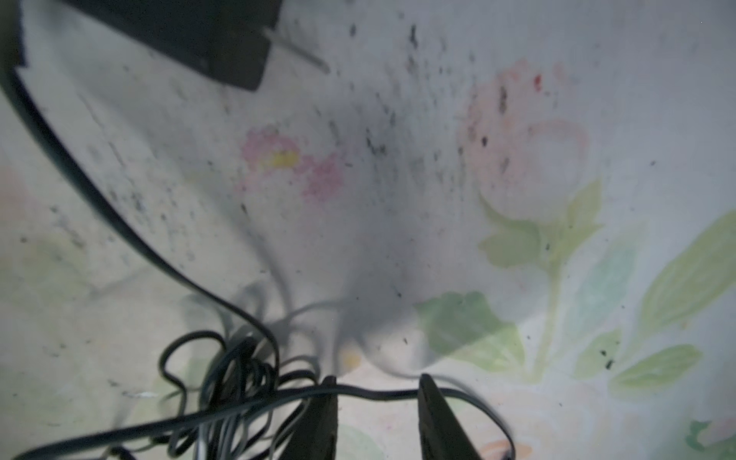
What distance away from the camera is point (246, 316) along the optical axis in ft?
0.284

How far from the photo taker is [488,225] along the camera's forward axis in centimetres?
8.0

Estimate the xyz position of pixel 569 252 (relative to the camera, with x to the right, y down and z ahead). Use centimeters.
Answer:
(6.4, 0.4, 8.6)

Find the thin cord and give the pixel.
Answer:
[378,395]

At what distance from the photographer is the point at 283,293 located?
84 millimetres

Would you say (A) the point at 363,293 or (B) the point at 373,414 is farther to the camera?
(B) the point at 373,414

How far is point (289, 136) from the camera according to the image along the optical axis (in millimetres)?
67

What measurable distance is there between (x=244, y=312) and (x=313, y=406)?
35 mm

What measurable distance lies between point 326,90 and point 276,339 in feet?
0.249

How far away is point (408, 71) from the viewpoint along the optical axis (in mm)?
63

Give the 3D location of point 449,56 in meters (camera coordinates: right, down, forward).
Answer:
(0.018, -0.041, 0.062)

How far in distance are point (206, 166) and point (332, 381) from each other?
2.89 inches

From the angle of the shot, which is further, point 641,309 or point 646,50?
point 641,309

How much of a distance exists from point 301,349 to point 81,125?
8.3 cm

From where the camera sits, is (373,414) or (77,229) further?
(373,414)

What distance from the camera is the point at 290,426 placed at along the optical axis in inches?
4.15

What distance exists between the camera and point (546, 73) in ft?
0.212

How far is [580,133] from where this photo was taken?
0.232 feet
